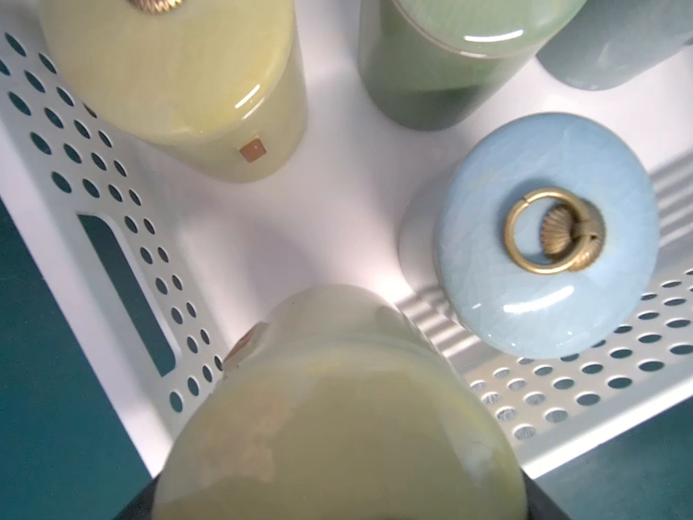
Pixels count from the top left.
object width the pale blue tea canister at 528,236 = 77mm
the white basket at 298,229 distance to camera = 199mm
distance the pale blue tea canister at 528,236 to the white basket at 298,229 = 123mm
